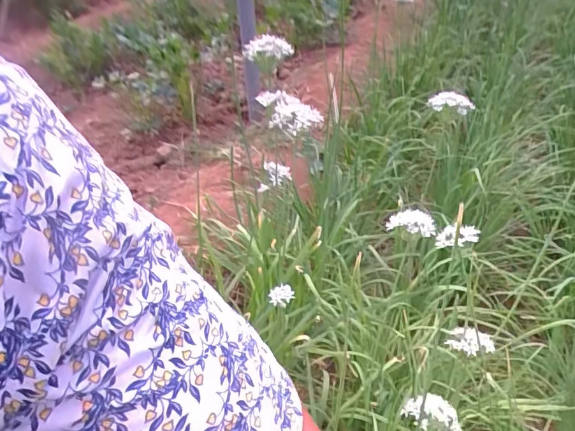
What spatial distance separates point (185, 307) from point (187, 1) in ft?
5.828

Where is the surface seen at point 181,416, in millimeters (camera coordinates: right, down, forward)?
(-50, 94, 209)

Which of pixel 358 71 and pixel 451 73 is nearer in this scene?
pixel 451 73

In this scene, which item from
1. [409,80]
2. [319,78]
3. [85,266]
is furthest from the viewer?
[319,78]

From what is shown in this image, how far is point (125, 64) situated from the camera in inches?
62.03

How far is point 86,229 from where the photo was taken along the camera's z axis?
0.186m

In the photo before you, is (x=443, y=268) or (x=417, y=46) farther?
(x=417, y=46)

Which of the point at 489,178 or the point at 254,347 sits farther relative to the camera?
the point at 489,178

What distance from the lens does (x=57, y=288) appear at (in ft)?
0.590

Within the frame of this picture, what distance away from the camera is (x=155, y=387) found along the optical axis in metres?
0.206

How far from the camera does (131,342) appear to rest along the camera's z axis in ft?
0.672

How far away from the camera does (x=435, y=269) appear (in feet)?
2.181

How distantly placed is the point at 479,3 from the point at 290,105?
1593mm

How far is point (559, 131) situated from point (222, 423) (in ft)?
3.337

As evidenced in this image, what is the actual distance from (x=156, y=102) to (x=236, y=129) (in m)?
0.229

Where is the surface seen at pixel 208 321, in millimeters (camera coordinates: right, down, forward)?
(-41, 55, 235)

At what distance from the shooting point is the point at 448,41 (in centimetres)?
126.8

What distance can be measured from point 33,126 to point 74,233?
0.155 ft

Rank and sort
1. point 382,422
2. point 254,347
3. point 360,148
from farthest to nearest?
point 360,148 → point 382,422 → point 254,347

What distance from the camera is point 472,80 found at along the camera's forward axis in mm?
1253

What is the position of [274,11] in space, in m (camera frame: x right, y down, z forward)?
(-0.046, -0.714, 1.561)

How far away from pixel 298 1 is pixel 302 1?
30 mm

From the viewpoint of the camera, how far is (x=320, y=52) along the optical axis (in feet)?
5.195
